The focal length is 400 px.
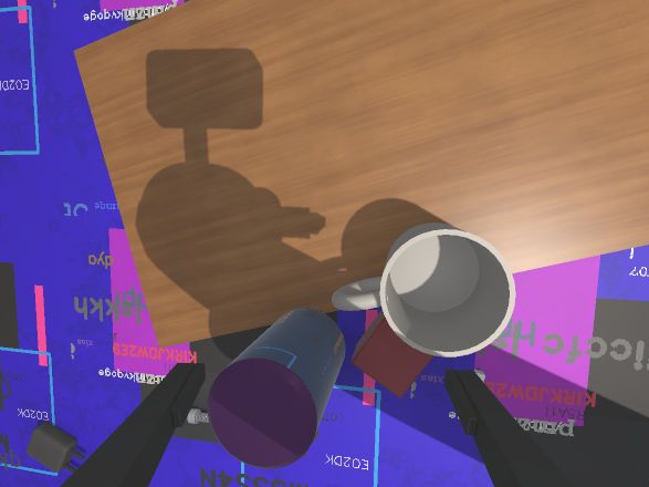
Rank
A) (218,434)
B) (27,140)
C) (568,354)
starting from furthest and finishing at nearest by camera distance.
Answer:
(27,140) > (568,354) > (218,434)

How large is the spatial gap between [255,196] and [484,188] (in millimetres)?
183

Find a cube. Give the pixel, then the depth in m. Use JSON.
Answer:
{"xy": [388, 358], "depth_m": 0.284}

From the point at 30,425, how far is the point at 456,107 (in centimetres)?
51.2

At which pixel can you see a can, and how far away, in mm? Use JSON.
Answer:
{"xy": [278, 390], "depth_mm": 216}

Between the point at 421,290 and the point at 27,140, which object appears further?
the point at 27,140

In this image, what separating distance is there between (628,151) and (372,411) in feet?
0.90

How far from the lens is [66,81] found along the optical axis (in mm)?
362

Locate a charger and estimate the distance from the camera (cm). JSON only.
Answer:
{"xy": [53, 447], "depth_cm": 38.2}

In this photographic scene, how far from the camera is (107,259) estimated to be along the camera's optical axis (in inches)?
14.61

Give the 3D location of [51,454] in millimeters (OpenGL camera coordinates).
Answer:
(-269, -208, -383)

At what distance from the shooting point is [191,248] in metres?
0.35

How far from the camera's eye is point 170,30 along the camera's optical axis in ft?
1.11

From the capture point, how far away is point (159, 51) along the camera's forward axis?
0.34 meters

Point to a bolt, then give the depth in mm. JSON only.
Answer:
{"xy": [197, 416], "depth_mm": 357}

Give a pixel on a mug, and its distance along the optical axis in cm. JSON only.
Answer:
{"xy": [439, 291], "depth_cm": 31.1}

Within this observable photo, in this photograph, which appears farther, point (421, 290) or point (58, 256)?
point (58, 256)

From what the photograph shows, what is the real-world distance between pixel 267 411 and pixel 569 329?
23.3 cm

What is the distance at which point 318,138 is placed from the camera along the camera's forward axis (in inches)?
12.67

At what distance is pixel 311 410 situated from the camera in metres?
0.22

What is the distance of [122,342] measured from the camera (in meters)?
0.38

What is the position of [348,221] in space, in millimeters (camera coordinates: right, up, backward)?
(20, 17, -323)
